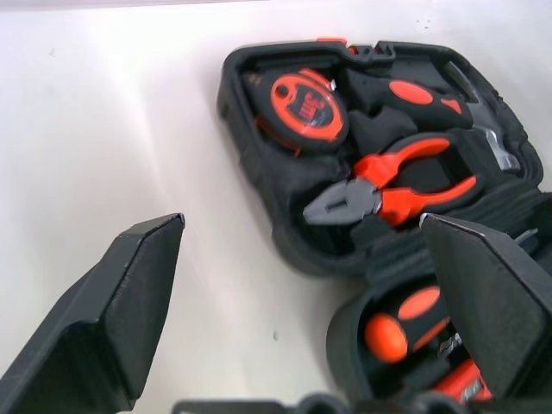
Q1. Could you estimate how far the point at (166,188) is from the camera?
A1. 17.9 centimeters

Q2. Between the tape measure at (301,107) and the point at (166,188), how far is it?
A2. 8.7 centimeters

Q3. what is distance of the tape measure at (301,107) to the camera
A3. 19.3 centimeters

Q4. The point at (441,203) and the point at (526,188): which of them is farther from the lens?
A4. the point at (526,188)

